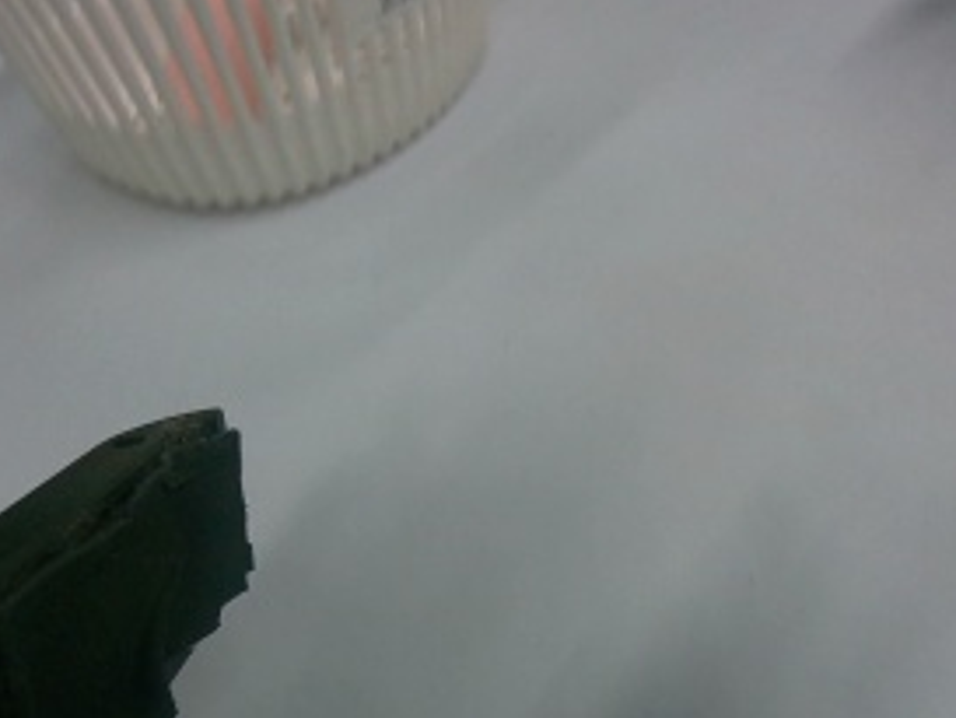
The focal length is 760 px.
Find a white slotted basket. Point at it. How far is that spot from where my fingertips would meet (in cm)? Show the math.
Where the fingertips would meet: at (604, 464), depth: about 11.4 cm
White slotted basket: at (225, 96), depth: about 19.8 cm
Ahead = object depth - fingertip depth = 19.8 - 11.4 = 8.4 cm
Right of the fingertips: about -9.2 cm
Down from the fingertips: about -9.1 cm
Distance = sqrt(ahead^2 + right^2 + down^2) = sqrt(8.4^2 + (-9.2)^2 + (-9.1)^2) = 15.4 cm
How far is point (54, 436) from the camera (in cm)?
19.0
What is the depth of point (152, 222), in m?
0.23
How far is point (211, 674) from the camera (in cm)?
15.7
